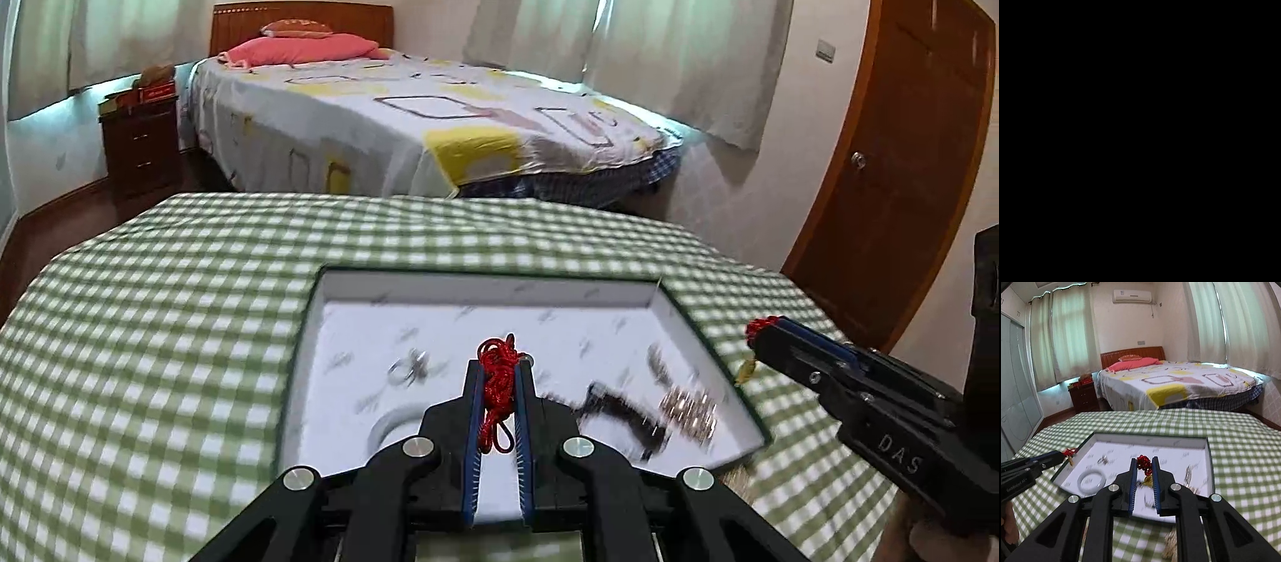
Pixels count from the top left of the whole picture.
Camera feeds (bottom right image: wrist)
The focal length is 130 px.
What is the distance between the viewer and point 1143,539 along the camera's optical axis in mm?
143

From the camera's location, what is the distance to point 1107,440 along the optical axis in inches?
15.44

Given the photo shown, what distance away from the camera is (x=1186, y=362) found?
2146mm

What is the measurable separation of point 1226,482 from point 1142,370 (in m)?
1.592

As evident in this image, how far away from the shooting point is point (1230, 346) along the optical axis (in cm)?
116.4

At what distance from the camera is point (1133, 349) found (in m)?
2.416

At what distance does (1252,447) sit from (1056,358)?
2.660 meters

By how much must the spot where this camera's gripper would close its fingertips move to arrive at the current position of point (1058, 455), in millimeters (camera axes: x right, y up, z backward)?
(-122, -2, -31)

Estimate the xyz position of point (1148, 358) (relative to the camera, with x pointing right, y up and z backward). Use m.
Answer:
(0.138, 1.166, -2.215)

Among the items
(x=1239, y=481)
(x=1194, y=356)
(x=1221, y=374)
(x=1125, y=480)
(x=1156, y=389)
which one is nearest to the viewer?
(x=1125, y=480)

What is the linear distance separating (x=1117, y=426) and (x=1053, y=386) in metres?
2.358

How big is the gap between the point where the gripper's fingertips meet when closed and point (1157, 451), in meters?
0.205

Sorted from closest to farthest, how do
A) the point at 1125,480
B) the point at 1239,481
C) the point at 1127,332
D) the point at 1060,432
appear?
the point at 1125,480
the point at 1239,481
the point at 1060,432
the point at 1127,332

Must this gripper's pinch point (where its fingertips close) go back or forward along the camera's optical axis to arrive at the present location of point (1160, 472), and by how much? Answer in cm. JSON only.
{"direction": "back", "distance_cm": 3.6}

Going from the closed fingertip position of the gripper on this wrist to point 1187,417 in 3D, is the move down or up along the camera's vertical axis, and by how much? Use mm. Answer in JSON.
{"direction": "up", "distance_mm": 61}

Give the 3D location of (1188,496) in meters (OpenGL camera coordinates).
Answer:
(0.026, -0.041, -0.062)

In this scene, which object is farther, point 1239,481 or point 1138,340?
point 1138,340

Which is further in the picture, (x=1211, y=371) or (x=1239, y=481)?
(x=1211, y=371)

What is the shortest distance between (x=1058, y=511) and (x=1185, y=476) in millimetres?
247

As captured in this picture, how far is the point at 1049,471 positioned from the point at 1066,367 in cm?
229.9

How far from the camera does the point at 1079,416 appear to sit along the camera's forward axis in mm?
686

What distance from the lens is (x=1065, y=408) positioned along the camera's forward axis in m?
2.329

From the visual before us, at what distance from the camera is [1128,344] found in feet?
7.839

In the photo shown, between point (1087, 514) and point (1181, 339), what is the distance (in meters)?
2.651

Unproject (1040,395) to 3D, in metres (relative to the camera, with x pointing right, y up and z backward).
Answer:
(-1.961, 0.563, -2.000)

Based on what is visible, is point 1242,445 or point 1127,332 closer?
point 1242,445

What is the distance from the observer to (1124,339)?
2308 mm
